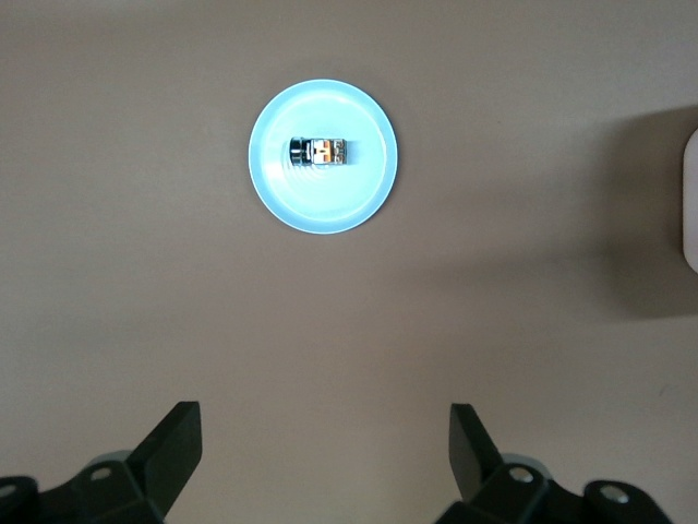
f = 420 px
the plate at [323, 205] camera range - 545 mm
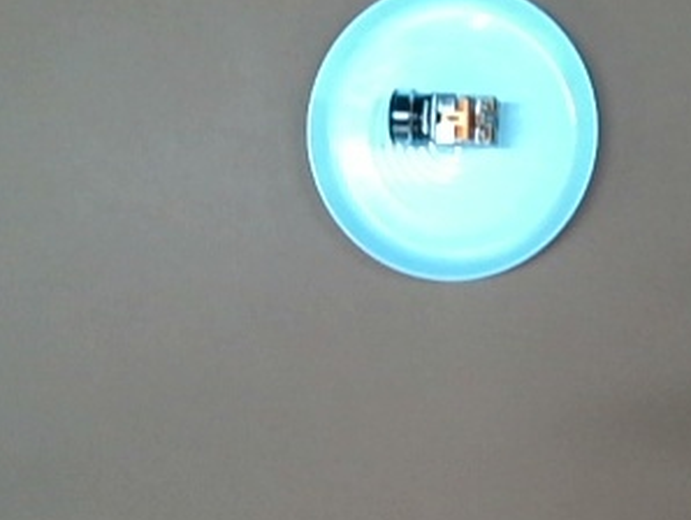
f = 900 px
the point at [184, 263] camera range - 643 mm
